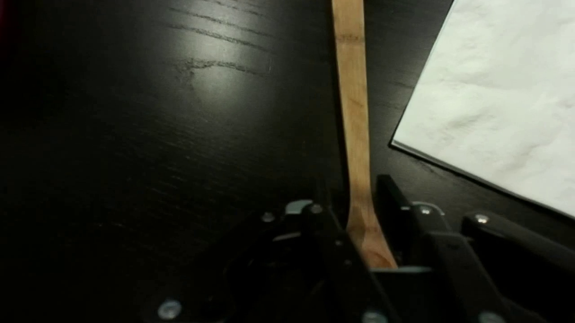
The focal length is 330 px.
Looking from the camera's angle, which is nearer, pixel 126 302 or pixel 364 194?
pixel 364 194

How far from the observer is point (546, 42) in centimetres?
20.9

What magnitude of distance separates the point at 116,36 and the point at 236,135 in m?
0.123

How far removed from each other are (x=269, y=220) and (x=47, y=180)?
190 mm

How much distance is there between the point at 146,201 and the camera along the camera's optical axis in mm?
214

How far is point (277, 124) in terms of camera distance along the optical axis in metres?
0.216

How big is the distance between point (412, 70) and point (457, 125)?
4.6 centimetres

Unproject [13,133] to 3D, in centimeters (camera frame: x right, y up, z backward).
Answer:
(-19.6, 2.0, -23.4)

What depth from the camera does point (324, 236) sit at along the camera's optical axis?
103mm

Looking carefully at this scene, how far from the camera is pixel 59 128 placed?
0.232 m

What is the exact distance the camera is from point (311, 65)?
0.732 feet

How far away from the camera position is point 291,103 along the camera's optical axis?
21.8 centimetres

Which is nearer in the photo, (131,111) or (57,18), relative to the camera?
(131,111)

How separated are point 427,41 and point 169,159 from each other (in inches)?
7.40

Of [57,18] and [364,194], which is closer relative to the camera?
[364,194]

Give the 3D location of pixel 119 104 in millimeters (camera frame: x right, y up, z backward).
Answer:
(-119, 41, -231)

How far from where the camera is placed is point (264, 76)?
0.225 m
